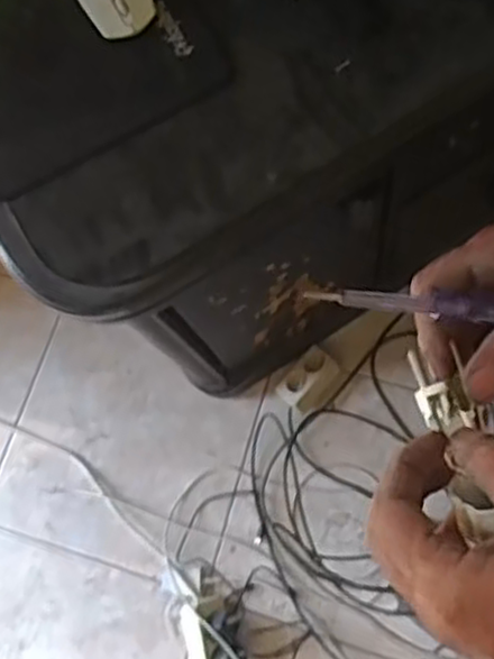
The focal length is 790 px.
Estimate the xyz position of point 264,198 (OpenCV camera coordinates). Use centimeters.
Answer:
(1.4, -10.8, 63.9)

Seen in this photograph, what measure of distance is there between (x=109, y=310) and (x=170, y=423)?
0.798m

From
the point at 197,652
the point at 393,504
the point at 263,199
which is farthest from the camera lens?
the point at 197,652

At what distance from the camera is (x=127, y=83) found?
668 millimetres

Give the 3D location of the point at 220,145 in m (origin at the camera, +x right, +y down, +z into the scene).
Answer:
(-0.022, -0.154, 0.646)

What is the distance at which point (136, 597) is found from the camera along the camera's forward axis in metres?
1.410

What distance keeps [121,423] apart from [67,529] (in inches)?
7.34

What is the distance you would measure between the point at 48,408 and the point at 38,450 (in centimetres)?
7.3

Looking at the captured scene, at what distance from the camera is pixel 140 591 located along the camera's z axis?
1412 millimetres

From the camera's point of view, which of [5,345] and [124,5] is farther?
[5,345]

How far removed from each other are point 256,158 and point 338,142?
6.9 cm

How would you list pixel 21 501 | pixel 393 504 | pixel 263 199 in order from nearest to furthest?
pixel 393 504 → pixel 263 199 → pixel 21 501

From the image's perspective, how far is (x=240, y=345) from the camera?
1.259 metres

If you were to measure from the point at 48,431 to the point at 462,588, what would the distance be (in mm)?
1256

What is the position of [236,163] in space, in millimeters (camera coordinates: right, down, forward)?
(-9, -138, 642)

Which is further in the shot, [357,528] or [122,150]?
[357,528]

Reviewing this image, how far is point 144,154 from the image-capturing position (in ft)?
2.153

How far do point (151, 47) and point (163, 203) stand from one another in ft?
0.487

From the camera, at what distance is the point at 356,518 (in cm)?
138.1

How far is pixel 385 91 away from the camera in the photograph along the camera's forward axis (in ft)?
2.082

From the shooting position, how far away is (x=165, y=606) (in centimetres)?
139.4

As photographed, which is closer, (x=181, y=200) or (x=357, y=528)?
(x=181, y=200)

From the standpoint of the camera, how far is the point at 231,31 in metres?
0.681
